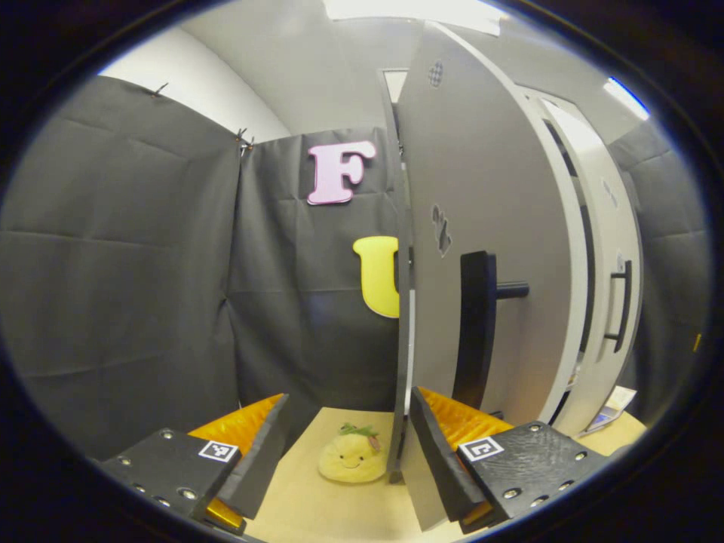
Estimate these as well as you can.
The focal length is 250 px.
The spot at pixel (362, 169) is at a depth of 39.4 inches.
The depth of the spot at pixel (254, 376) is 34.8 inches.
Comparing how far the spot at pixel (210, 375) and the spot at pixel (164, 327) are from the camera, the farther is the spot at pixel (210, 375).
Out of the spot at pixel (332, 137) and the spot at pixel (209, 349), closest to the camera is the spot at pixel (209, 349).
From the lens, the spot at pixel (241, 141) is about 41.3 inches away.
